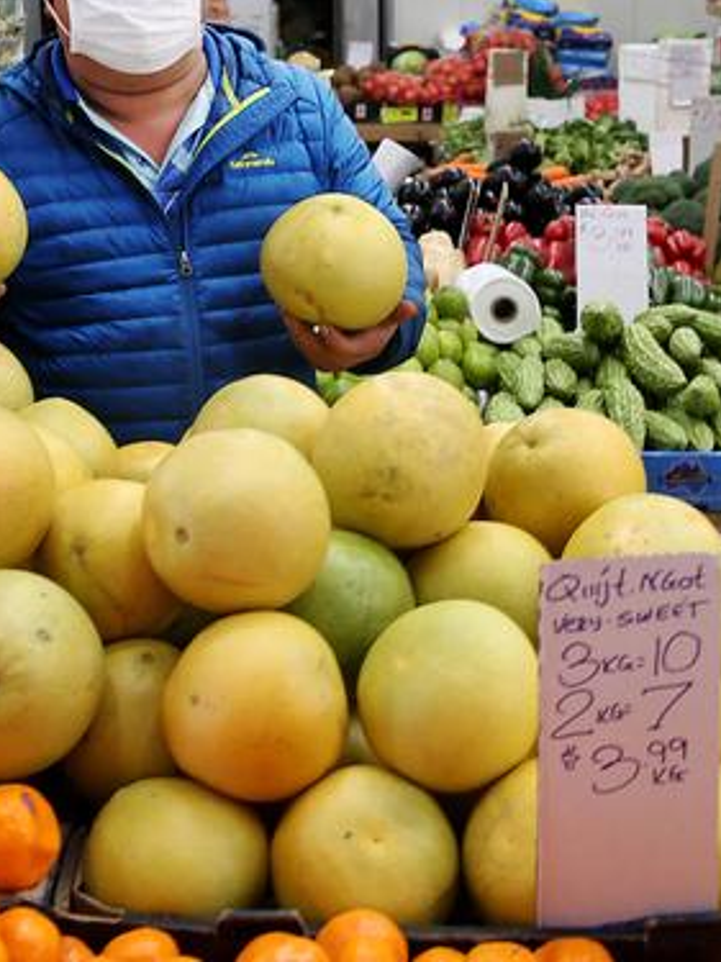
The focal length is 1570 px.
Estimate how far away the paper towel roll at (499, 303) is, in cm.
382.8
